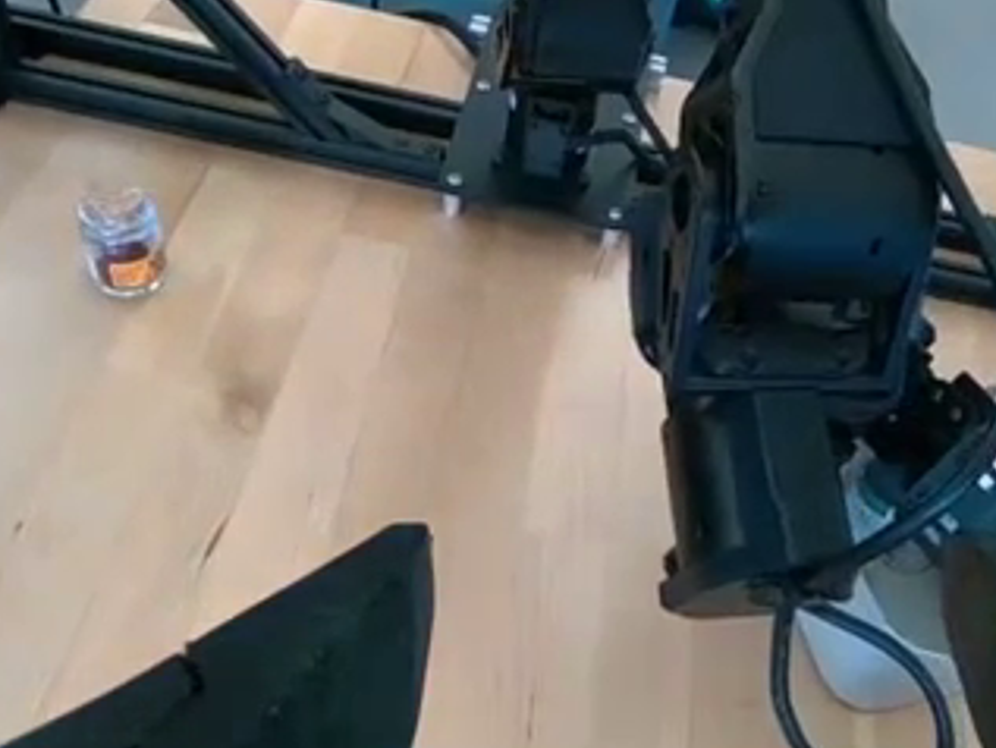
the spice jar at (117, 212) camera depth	54.3 centimetres.
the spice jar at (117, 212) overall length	6.1 centimetres.
